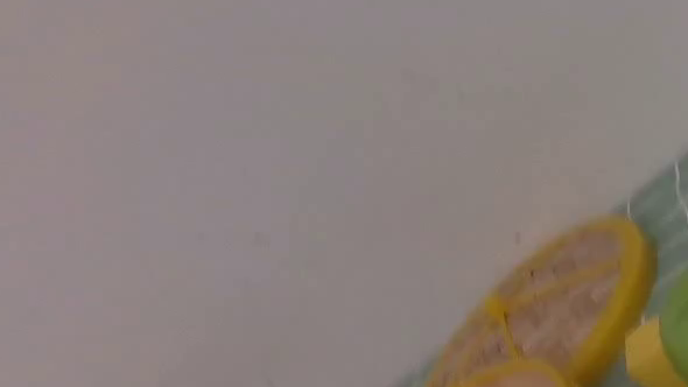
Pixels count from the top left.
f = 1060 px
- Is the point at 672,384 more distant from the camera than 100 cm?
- no
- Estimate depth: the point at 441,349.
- 84.9 cm
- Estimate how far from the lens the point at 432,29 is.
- 73.5 cm
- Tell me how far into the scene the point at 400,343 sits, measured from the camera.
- 86.1 cm
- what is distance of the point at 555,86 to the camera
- 74.7 cm
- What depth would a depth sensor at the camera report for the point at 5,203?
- 83.3 cm
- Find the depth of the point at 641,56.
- 73.1 cm
